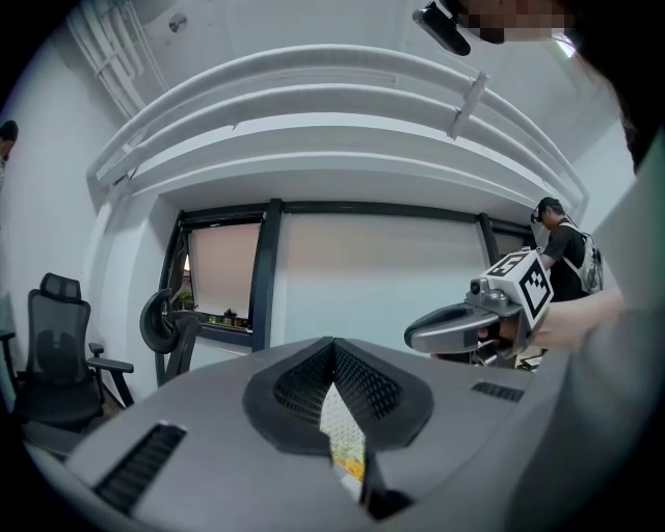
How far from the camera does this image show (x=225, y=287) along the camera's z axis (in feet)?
3.63

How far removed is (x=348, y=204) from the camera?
1.04 metres

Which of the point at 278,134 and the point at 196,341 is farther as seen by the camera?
the point at 196,341

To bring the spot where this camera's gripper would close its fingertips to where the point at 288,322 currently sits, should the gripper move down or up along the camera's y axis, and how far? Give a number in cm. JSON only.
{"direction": "down", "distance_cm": 29.9}

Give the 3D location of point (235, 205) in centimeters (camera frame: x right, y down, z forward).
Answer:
(-73.2, -44.4, 103.3)

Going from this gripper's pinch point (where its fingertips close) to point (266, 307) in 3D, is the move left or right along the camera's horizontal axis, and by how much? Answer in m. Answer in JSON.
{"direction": "left", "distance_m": 0.371}

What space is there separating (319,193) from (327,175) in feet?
0.57

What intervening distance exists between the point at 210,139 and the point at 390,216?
1338mm

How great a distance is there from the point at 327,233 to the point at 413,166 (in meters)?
0.68

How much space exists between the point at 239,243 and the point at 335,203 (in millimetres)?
776

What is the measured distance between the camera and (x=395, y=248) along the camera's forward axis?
1009 millimetres

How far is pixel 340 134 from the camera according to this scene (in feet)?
2.49

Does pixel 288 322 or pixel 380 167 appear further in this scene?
pixel 288 322

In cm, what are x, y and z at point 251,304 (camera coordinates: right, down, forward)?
(-46.4, 23.7, 83.3)

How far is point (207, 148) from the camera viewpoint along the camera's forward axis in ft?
2.40

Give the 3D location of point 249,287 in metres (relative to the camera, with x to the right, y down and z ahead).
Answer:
(-0.618, 0.175, 1.089)

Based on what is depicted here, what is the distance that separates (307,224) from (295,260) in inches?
10.31

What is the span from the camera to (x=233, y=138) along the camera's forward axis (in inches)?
28.33

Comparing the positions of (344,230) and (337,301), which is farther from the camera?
(344,230)

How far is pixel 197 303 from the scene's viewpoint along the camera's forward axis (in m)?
1.14

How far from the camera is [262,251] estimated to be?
89.2 cm

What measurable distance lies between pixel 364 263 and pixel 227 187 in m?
1.02

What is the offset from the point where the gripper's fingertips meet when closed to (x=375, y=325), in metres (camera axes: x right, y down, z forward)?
(0.250, 0.317, 0.775)

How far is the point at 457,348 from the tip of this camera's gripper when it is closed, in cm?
12.7

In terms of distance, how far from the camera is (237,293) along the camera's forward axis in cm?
110.2
